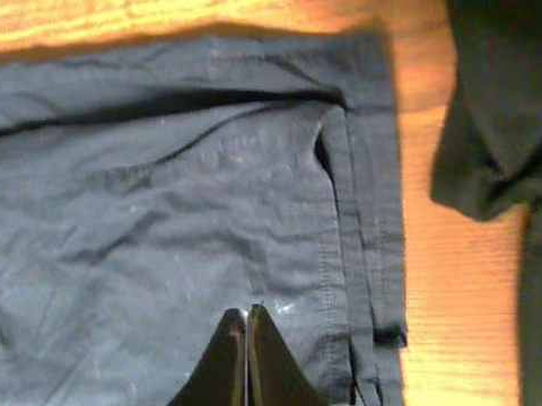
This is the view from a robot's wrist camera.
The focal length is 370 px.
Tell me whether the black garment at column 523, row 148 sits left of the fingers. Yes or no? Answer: No.
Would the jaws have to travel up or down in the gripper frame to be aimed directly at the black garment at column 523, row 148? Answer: Up.
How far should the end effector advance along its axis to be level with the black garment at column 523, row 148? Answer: Roughly 8.8 cm.
